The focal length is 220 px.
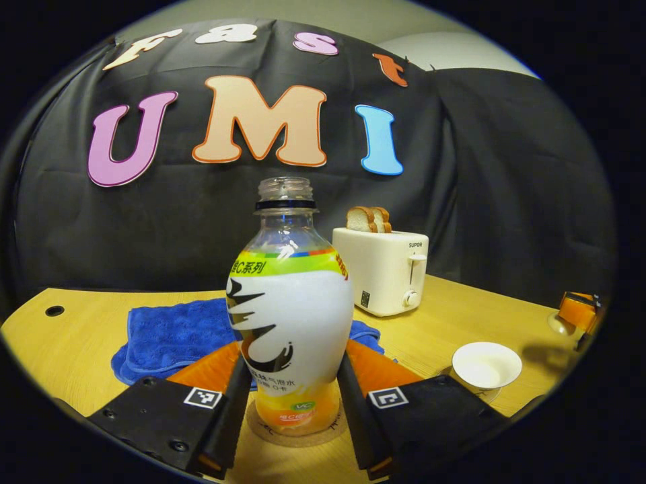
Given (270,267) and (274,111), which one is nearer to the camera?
(270,267)

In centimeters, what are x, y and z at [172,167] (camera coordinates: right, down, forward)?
(-38.1, -22.4, 42.8)

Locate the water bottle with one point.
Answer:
[289,316]

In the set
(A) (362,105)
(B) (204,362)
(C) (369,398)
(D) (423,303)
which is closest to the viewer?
(C) (369,398)

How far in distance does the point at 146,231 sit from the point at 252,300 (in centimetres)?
55.4

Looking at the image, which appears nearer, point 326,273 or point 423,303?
point 326,273

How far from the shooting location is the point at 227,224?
52.1cm

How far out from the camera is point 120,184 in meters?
0.369

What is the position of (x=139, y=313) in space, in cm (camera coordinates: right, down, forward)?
(-25.3, 11.5, 20.6)

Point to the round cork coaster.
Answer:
(297,440)

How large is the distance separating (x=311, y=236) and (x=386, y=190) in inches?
26.71

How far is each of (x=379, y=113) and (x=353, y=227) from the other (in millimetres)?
575

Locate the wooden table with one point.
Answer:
(67, 335)

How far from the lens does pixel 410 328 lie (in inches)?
12.96

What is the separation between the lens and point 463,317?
353 millimetres

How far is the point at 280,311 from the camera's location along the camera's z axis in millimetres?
81

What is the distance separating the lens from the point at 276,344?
82 millimetres

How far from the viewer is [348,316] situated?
0.321ft

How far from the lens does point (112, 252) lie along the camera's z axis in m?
0.382

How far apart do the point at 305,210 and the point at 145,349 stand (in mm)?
250
